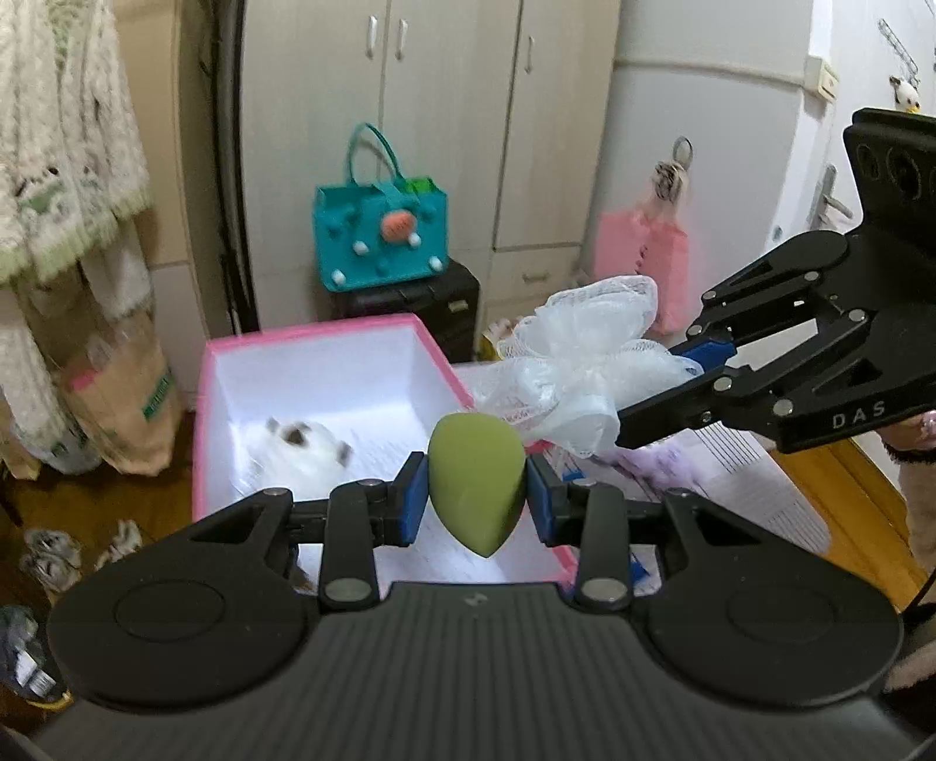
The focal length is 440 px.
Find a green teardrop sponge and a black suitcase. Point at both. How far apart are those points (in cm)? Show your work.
Green teardrop sponge: at (475, 453), depth ≈ 14.2 cm
Black suitcase: at (443, 300), depth ≈ 100.3 cm
Offset in the image plane ≈ 18.6 cm
Depth offset = 100.3 − 14.2 = 86.1 cm
Total distance = √(offset in the image plane² + depth offset²) = √(18.6² + 86.1²) = 88.1 cm
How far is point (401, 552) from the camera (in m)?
0.318
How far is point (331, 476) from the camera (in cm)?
31.0
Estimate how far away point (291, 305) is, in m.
1.061
